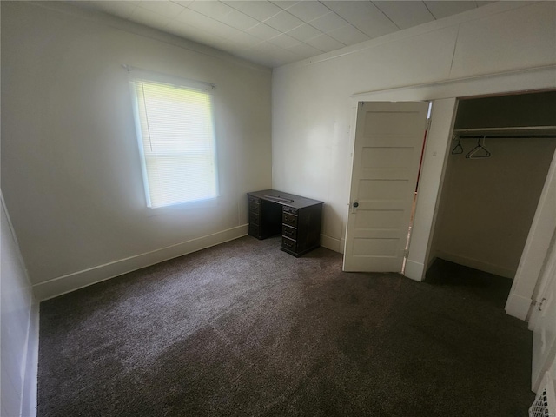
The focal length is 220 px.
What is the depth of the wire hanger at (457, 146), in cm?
286.4
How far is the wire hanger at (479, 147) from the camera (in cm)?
276.0
